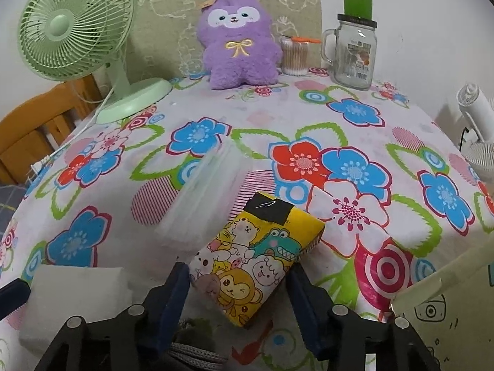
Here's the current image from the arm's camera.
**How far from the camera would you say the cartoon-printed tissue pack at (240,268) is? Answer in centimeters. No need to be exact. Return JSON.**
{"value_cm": 11}

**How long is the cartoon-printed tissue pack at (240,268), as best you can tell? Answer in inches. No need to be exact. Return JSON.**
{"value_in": 3}

